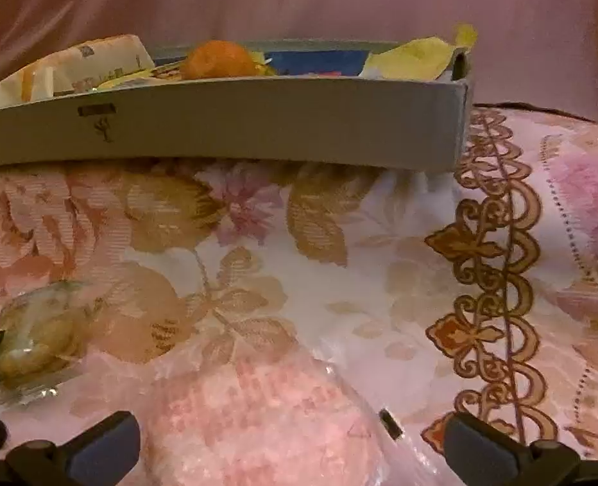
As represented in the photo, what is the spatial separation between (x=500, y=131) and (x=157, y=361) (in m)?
0.218

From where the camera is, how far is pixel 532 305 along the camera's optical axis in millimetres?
201

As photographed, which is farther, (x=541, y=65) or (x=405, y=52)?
(x=541, y=65)

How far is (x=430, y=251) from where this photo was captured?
210 mm

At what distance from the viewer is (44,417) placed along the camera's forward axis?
171 mm

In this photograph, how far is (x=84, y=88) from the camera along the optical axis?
262 mm

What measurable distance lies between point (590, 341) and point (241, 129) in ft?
0.590

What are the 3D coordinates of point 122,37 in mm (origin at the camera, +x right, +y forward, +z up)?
(-127, 309, 154)

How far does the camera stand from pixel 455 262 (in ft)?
0.685

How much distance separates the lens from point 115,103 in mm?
205

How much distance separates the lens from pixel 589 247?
0.182m

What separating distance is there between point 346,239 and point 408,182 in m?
0.038

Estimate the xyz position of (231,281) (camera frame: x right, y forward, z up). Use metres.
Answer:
(-0.032, 0.222, -0.018)

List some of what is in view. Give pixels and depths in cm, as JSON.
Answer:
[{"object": "round pink wrapped cake", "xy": [263, 453], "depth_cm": 13.2}, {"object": "grey tray", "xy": [199, 132], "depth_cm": 20.3}]

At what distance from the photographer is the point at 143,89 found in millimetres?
197

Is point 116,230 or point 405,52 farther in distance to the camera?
point 405,52

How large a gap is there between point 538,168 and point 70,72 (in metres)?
0.266

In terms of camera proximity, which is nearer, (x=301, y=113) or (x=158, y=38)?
(x=301, y=113)
